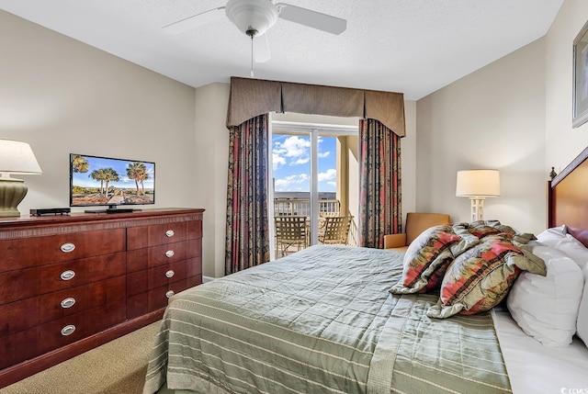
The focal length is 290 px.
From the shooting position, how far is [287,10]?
168cm

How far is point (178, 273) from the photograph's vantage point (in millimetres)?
3012

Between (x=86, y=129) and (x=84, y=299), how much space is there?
1596mm

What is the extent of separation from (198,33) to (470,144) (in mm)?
3251

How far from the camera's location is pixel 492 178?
116 inches

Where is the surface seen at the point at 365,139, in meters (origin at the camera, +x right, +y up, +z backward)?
(1.02, 0.83, -4.16)

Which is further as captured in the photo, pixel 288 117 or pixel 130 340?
pixel 288 117

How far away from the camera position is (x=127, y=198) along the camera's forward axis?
10.0 ft

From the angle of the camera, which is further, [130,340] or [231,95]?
[231,95]

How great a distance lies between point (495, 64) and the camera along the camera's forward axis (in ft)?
10.5

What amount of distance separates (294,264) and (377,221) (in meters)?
2.40

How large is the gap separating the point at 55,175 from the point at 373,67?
336cm

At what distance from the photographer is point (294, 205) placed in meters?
4.32

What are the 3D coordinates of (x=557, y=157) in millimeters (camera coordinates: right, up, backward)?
(2144, 322, -2359)

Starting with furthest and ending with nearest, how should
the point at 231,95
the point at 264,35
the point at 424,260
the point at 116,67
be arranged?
the point at 231,95, the point at 116,67, the point at 264,35, the point at 424,260

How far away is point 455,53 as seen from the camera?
2994mm

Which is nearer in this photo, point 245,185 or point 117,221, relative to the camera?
point 117,221

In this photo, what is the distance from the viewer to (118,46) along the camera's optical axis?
9.32 ft

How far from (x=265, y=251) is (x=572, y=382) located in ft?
10.5

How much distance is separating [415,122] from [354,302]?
3709 millimetres

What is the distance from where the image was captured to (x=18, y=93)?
234 cm

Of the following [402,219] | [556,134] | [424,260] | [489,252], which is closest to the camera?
[489,252]

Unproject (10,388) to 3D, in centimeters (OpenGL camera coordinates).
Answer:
(-176, -119, -180)
